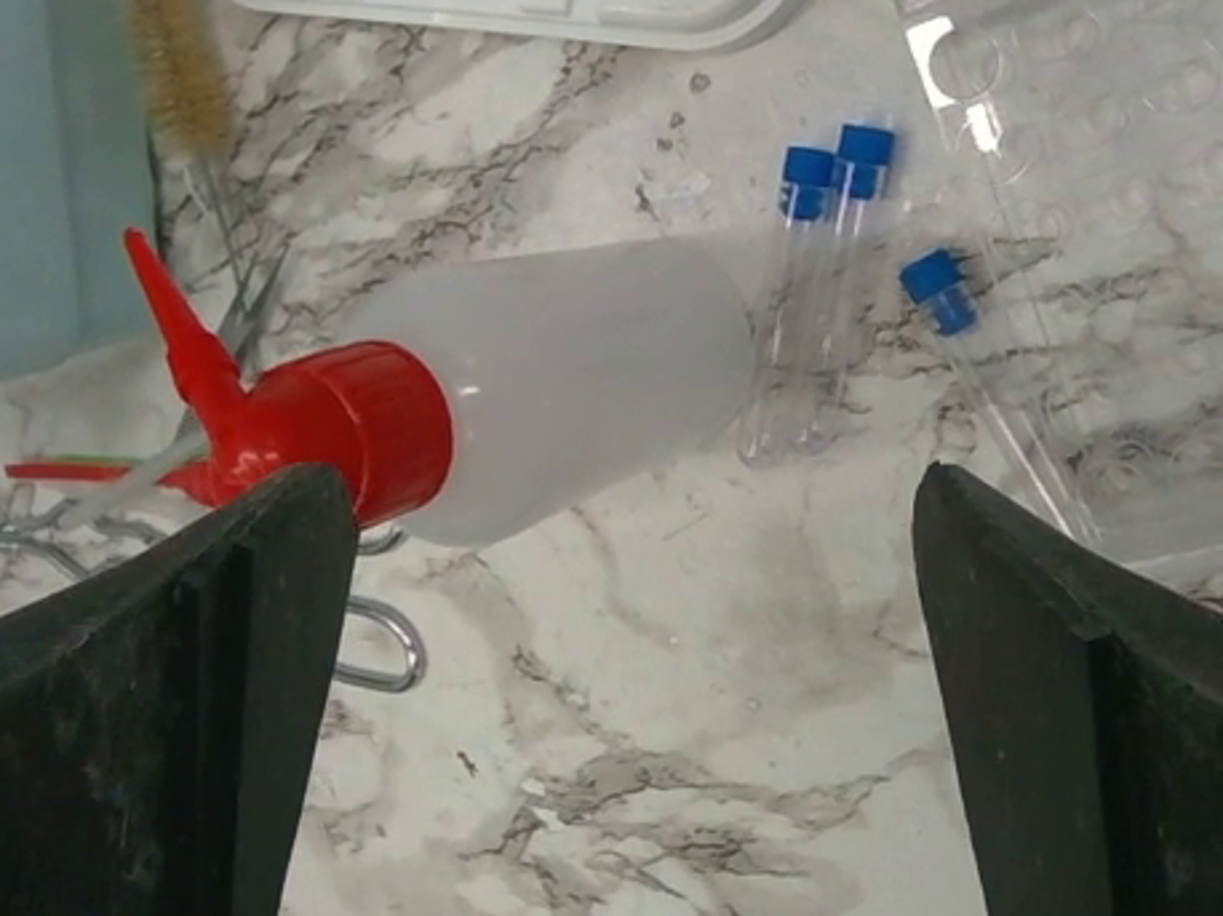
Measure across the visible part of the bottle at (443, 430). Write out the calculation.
True size ≈ 5.7 cm
Edges: (443, 265), (443, 543)
Size in pixels = 543 - 265 = 278 px
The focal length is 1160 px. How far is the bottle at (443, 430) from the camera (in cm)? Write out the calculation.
Distance = focal length × true size / size in pixels = 1160 × 5.7 / 278 = 23.8 cm
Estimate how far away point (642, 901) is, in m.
0.352
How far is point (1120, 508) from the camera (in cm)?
26.9
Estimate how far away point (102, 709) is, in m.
0.085
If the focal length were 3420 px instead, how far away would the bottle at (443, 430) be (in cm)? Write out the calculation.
Distance = focal length × true size / size in pixels = 3420 × 5.7 / 278 = 70.1 cm
